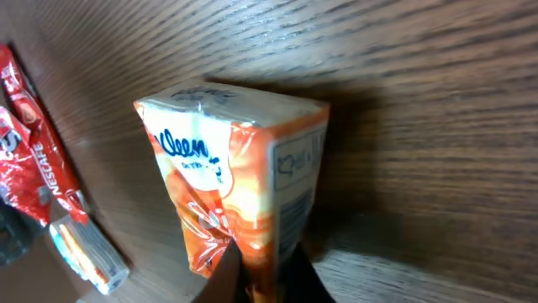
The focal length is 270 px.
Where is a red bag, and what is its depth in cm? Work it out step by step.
Position in the image: (55, 167)
Endpoints: (29, 139), (53, 129)
Size in pixels = sqrt((53 - 29)**2 + (139 - 129)**2) = 26 px
Actual size ~ 2.1 cm
Depth = focal length * actual size / size in pixels = 270 * 2.1 / 26 = 21.8 cm
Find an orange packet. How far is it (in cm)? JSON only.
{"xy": [236, 135], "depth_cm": 5.8}
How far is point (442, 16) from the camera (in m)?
0.051
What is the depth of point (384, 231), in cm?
7.9
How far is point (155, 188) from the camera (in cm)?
15.7
